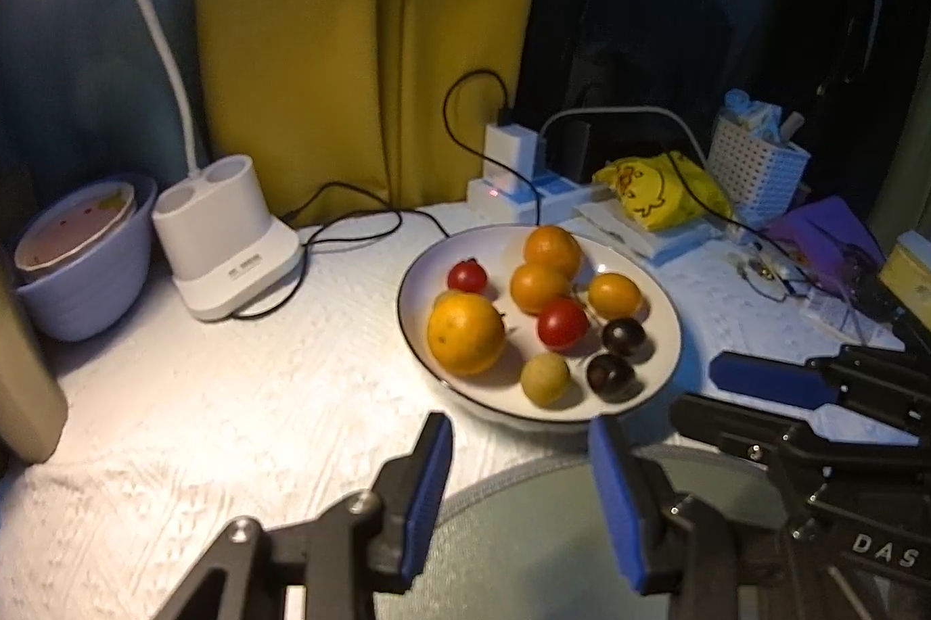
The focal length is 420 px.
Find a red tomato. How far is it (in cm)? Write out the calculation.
Position in the image: (563, 323)
Endpoints: (543, 342), (580, 305)
Span in the image = √((580 − 543)² + (342 − 305)²) = 52 px
Actual span ≈ 3.2 cm
Distance from the camera = focal length × actual span / span in the image = 420 × 3.2 / 52 = 25.8 cm
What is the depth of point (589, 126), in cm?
35.2
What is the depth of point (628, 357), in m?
0.249
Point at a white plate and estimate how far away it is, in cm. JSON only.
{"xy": [485, 244], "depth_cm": 30.0}
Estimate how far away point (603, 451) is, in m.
0.104
